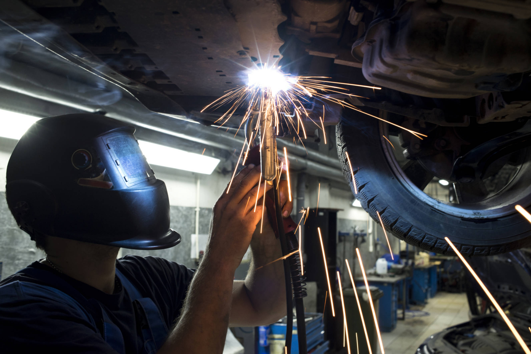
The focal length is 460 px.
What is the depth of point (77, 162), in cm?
79.0
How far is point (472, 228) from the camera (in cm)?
90.0
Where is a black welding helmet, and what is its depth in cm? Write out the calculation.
Position in the image: (87, 185)
Opposite edges: (14, 150), (179, 236)
Apparent span = √((179 − 14)² + (236 − 150)²) = 186 px
True span ≈ 32.6 cm
Distance from the camera = focal length × true span / apparent span = 460 × 32.6 / 186 = 80.6 cm
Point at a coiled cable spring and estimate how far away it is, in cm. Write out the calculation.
Position in the image: (295, 267)
Opposite edges: (290, 232), (300, 298)
Apparent span = √((300 − 290)² + (298 − 232)²) = 67 px
True span ≈ 11.5 cm
Distance from the camera = focal length × true span / apparent span = 460 × 11.5 / 67 = 79.0 cm
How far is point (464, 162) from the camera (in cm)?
99.2
